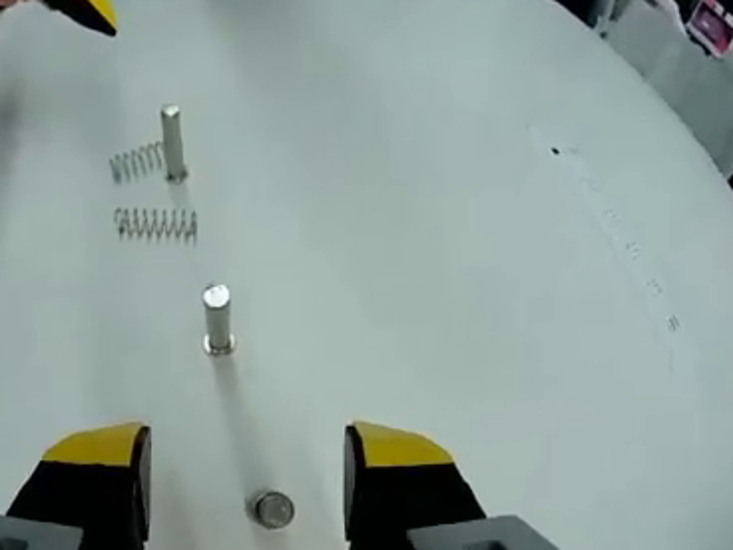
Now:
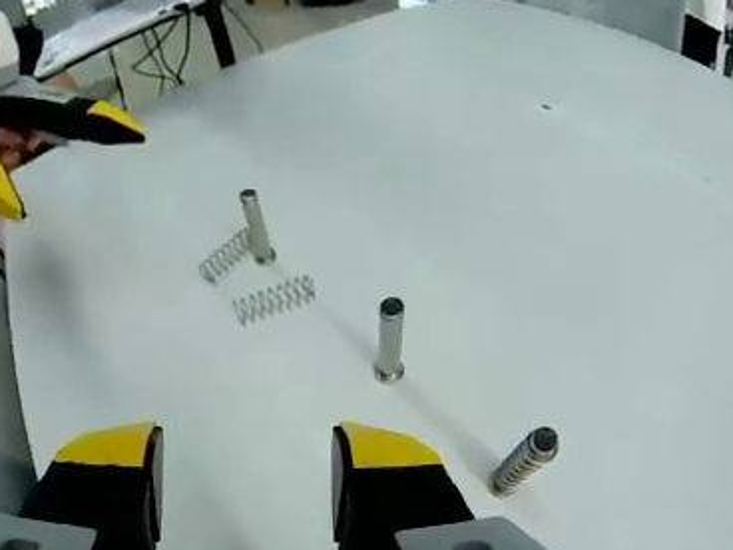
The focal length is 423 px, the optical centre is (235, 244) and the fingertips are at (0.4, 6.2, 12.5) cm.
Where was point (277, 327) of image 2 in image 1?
[147, 251]
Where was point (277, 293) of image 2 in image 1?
[161, 219]
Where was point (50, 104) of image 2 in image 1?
out of view
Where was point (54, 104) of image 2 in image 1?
out of view
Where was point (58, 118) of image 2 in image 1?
out of view
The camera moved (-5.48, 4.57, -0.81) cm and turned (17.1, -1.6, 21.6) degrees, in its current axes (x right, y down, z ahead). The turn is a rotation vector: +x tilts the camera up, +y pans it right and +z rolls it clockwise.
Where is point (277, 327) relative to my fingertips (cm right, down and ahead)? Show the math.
In image 1: (147, 251)
Lens distortion: small
Corrected for the turn = (147, 251) rotated by (-17.1, 1.6, -21.6) degrees = (188, 411)
Disparity in x = 188 − 277 = -89 px
Pixels from centre = 188 − 235 = -47 px
Depth = (focal length × move right − pixels from centre × move ahead) / disparity = (423 × (-5.48) − (-47) × (-0.81)) / (-89) = (-2318.04 − 38.07) / (-89) = -2356.11 / (-89) = 26.5 cm
Right of the camera = (x − centre x) × depth / focal length = (277 − 235) × 26.5 / 423 = 2.6 cm
Down from the camera = (y − centre y) × depth / focal length = (327 − 244) × 26.5 / 423 = 5.2 cm
From the fingertips = (right, down, depth) − fingertips = (2.6, 5.2, 26.5) − (0.4, 6.2, 12.5) = (2.2, -1.0, 14.0) cm
If I closed now, would that point be between the fingertips? no
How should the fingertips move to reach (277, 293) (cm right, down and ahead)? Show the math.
In image 1: (161, 219)
Lens distortion: small
Corrected for the turn = (161, 219) rotated by (-17.1, 1.6, -21.6) degrees = (191, 372)
Disparity in x = 191 − 277 = -86 px
Pixels from centre = 191 − 235 = -44 px
Depth = (focal length × move right − pixels from centre × move ahead) / disparity = (423 × (-5.48) − (-44) × (-0.81)) / (-86) = (-2318.04 − 35.64) / (-86) = -2353.68 / (-86) = 27.4 cm
Right of the camera = (x − centre x) × depth / focal length = (277 − 235) × 27.4 / 423 = 2.7 cm
Down from the camera = (y − centre y) × depth / focal length = (293 − 244) × 27.4 / 423 = 3.2 cm
From the fingertips = (right, down, depth) − fingertips = (2.7, 3.2, 27.4) − (0.4, 6.2, 12.5) = (2.3, -3.0, 14.9) cm
If I closed now, would that point be between the fingertips? no
